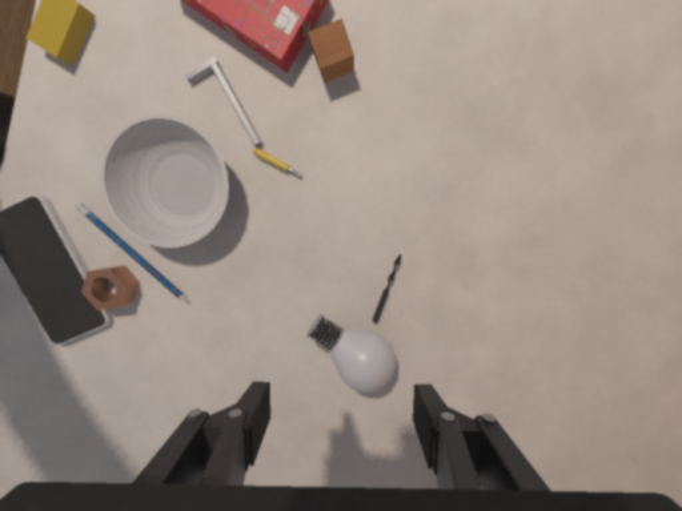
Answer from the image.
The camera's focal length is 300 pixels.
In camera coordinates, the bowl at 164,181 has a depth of 28.7 centimeters.
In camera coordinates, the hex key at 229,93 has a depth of 27.0 centimeters.
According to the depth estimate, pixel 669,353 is 29.9 centimeters from the camera.
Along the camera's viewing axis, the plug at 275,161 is 27.8 centimeters out.
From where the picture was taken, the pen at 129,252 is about 29.6 centimeters away.
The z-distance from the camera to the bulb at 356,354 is 25.9 centimeters.
